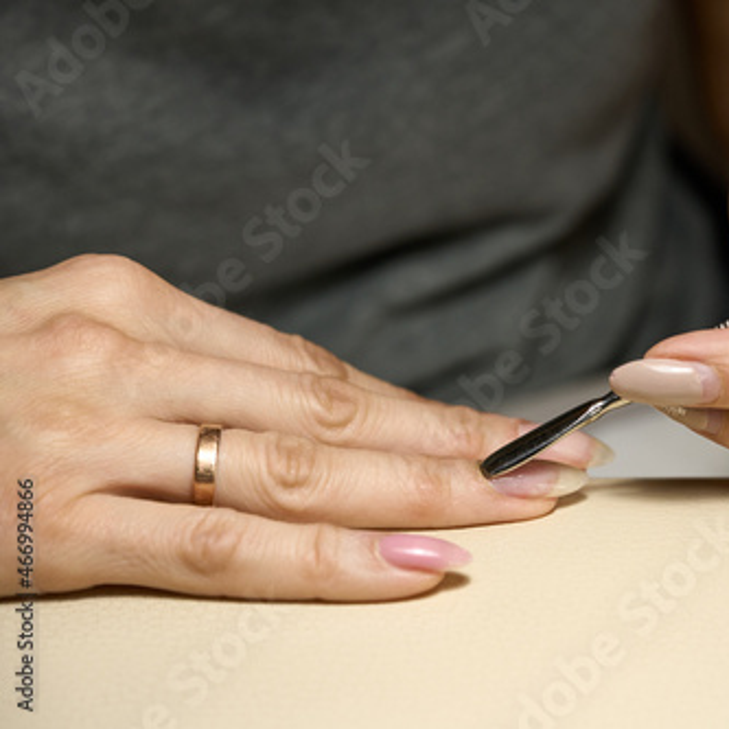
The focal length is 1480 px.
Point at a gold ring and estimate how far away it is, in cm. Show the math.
Pixel: (206, 463)
Endpoints: (202, 504), (211, 425)
Span in the image = sqrt((211 - 202)^2 + (504 - 425)^2) = 80 px
Actual span: about 1.8 cm
Distance = focal length * actual span / span in the image = 1480 * 1.8 / 80 = 33.3 cm
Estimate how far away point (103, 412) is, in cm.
33.7
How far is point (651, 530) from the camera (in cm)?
33.7
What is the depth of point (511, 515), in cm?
34.9
